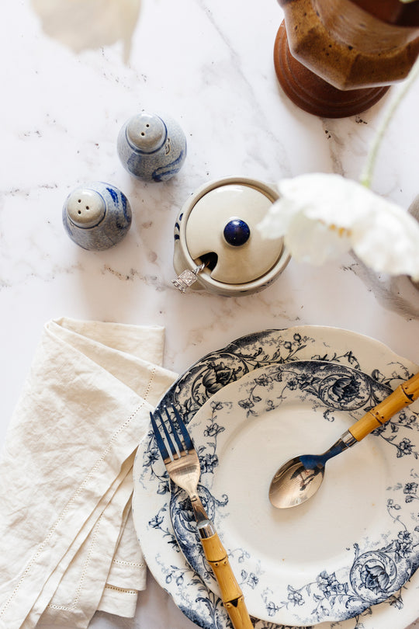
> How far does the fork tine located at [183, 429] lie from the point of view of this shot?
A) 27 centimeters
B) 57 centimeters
B)
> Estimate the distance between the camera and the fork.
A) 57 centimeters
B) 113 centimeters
A)
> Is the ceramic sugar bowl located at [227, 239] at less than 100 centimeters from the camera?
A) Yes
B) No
A)
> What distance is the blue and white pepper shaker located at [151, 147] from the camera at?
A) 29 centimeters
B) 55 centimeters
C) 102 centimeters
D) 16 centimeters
B)
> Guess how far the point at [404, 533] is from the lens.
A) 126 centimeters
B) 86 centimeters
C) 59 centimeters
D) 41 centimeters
C)
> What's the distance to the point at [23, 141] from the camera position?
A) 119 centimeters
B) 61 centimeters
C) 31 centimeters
B)
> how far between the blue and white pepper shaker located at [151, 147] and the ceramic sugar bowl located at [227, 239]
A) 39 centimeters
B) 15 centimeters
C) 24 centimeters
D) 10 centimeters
D)
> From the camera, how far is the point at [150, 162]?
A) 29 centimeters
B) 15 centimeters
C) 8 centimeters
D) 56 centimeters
D)
